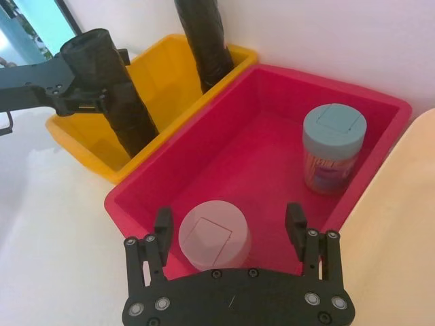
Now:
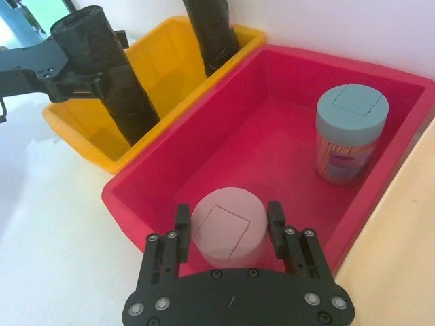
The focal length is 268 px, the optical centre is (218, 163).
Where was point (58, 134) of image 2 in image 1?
[60, 144]
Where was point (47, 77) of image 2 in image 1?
[55, 93]
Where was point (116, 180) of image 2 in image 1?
[118, 190]
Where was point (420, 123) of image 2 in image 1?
[394, 140]
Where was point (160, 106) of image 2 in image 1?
[158, 118]
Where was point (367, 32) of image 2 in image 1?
[349, 57]
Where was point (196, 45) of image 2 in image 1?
[193, 61]
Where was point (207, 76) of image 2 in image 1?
[203, 92]
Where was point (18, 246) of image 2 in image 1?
[19, 252]
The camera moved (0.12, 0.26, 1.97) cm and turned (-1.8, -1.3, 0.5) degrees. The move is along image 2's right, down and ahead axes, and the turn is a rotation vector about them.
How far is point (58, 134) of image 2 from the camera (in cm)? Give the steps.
Same point in image 1: (60, 144)
Lens distortion: small
Without the rotation = (60, 144) rotated by (1.8, 1.3, -0.5) degrees = (67, 137)
Shift in x = 67 - 58 = 9 px, too small to triangulate
Depth by eye ≈ 29.3 cm
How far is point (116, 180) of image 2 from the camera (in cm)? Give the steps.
Same point in image 1: (118, 190)
Lens distortion: small
Without the rotation = (118, 190) rotated by (1.8, 1.3, -0.5) degrees = (125, 182)
Shift in x = 125 - 116 = 9 px, too small to triangulate
Depth by eye ≈ 23.0 cm
